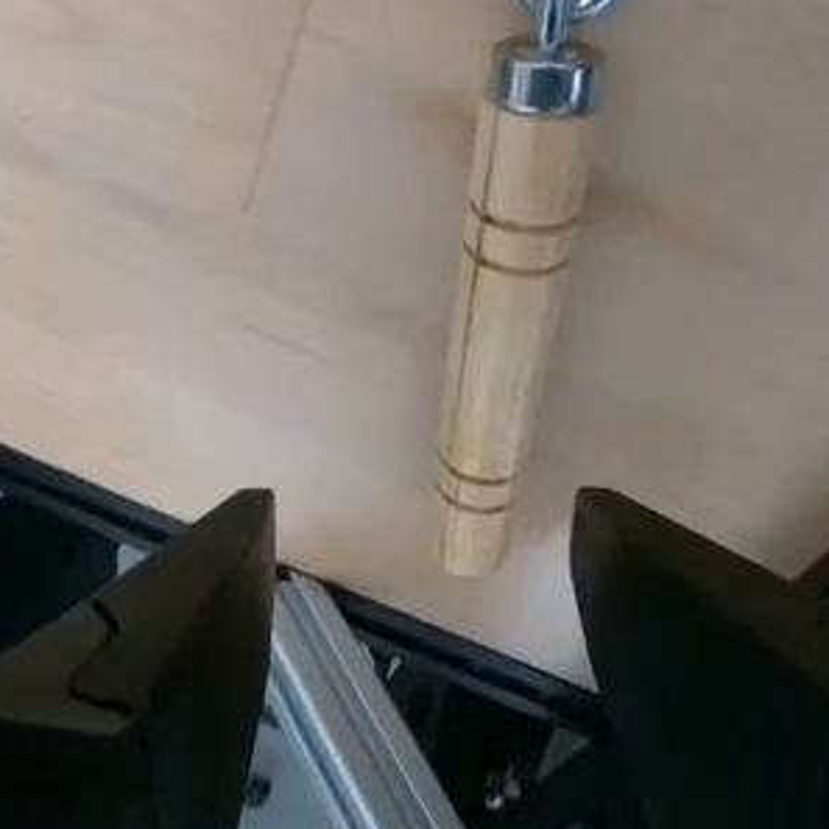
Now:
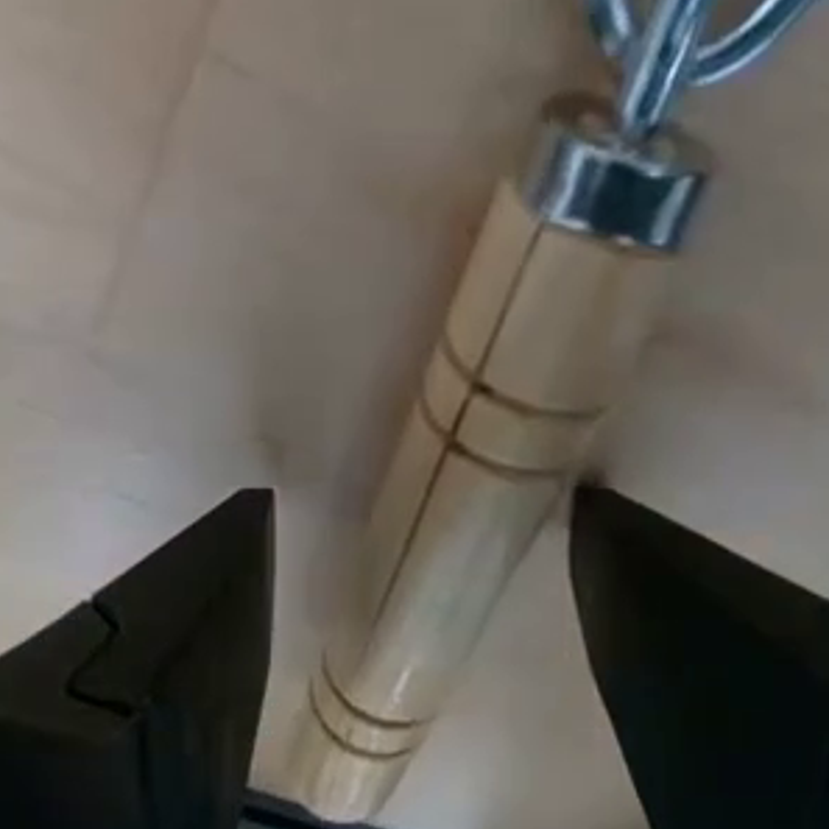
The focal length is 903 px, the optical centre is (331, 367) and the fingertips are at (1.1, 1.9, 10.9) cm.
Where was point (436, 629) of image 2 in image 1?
[501, 403]
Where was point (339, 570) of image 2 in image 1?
[432, 388]
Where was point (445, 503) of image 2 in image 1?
[483, 306]
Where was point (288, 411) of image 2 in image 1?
[384, 274]
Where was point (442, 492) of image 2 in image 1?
[480, 298]
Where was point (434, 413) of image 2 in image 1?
[468, 244]
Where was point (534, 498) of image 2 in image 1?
[538, 290]
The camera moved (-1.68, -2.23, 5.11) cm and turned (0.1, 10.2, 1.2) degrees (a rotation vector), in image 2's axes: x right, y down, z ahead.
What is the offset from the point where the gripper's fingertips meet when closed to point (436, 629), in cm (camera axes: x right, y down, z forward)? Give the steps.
Same point in image 1: (501, 403)
Lens distortion: small
Corrected for the turn = (501, 403) rotated by (-0.1, -10.2, -1.2) degrees = (339, 402)
Shift in y = 402 - 629 = -227 px
Pixels from centre = 402 - 367 = 35 px
Depth = (focal length · move down - pixels from centre · move ahead) / shift = (903 · (-2.23) - 35 · 5.11) / (-227) = (-2013.69 - 178.85) / (-227) = -2192.54 / (-227) = 9.7 cm
Right of the camera = (x - centre x) · depth / focal length = (436 - 331) · 9.7 / 903 = 1.1 cm
Down from the camera = (y - centre y) · depth / focal length = (629 - 367) · 9.7 / 903 = 2.8 cm
From the fingertips = (right, down, depth) - fingertips = (1.1, 2.8, 9.7) - (1.1, 1.9, 10.9) = (0.0, 0.9, -1.2) cm
Between the fingers? yes
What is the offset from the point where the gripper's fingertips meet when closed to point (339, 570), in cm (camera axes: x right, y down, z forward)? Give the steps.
Same point in image 1: (432, 388)
Lens distortion: small
Corrected for the turn = (432, 388) rotated by (-0.1, -10.2, -1.2) degrees = (271, 389)
Shift in y = 389 - 570 = -181 px
Pixels from centre = 389 - 367 = 22 px
Depth = (focal length · move down - pixels from centre · move ahead) / shift = (903 · (-2.23) - 22 · 5.11) / (-181) = (-2013.69 - 112.42) / (-181) = -2126.11 / (-181) = 11.7 cm
Right of the camera = (x - centre x) · depth / focal length = (339 - 331) · 11.7 / 903 = 0.1 cm
Down from the camera = (y - centre y) · depth / focal length = (570 - 367) · 11.7 / 903 = 2.6 cm
From the fingertips = (right, down, depth) - fingertips = (0.1, 2.6, 11.7) - (1.1, 1.9, 10.9) = (-1.0, 0.7, 0.8) cm
Between the fingers? maybe
